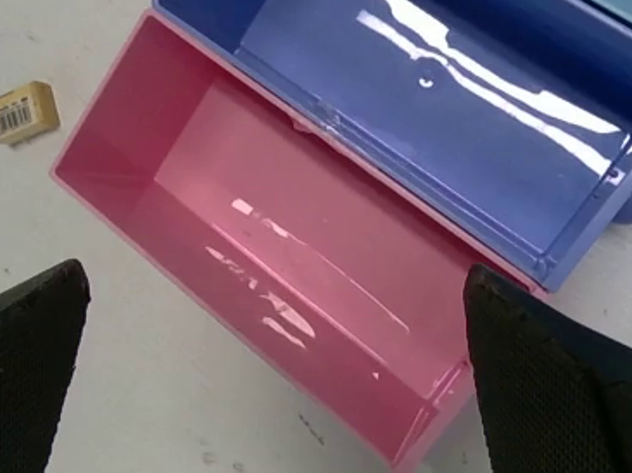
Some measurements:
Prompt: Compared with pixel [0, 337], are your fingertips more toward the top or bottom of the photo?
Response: top

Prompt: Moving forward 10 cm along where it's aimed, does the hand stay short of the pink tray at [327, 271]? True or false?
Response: false

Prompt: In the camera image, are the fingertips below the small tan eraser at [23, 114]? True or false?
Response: true

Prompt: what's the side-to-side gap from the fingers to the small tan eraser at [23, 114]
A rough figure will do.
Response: left: 13 cm

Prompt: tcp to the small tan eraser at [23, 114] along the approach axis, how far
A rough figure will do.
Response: 16 cm

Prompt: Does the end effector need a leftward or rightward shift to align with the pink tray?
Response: right

